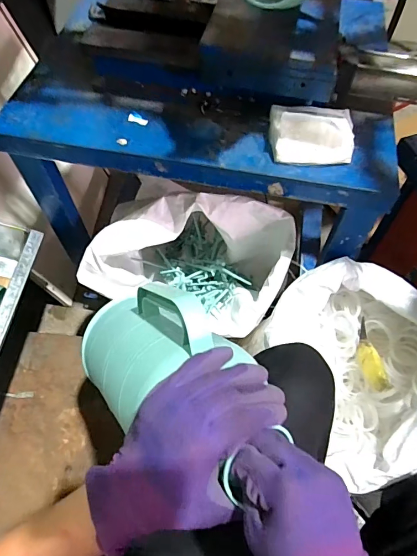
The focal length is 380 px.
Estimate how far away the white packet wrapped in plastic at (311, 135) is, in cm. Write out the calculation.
Edge pixels: (268, 135), (354, 135)
True span ≈ 13.2 cm
Apparent span = 354 − 268 = 86 px
Depth = focal length × true span / apparent span = 380 × 13.2 / 86 = 58.3 cm
